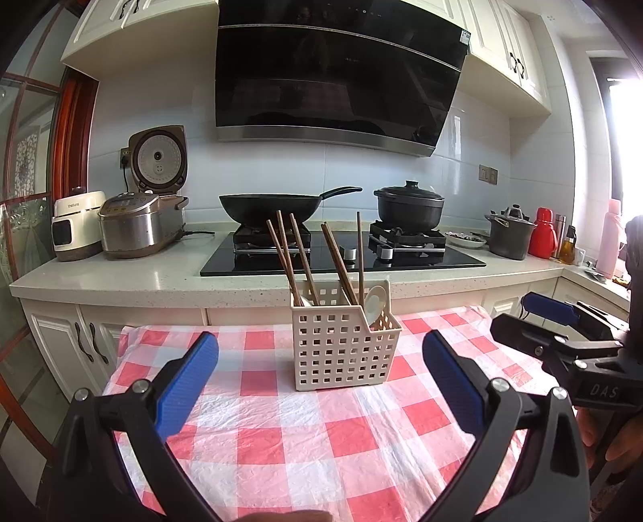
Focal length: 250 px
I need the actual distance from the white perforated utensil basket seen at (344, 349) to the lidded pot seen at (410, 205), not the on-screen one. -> about 0.548 m
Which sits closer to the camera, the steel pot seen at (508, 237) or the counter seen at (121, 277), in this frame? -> the counter
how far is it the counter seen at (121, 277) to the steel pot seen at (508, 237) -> about 1.252 m
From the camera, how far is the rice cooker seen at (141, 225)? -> about 0.567 m
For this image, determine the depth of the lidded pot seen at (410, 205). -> about 0.709 m
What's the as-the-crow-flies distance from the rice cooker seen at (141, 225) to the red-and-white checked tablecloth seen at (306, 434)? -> about 0.664 m
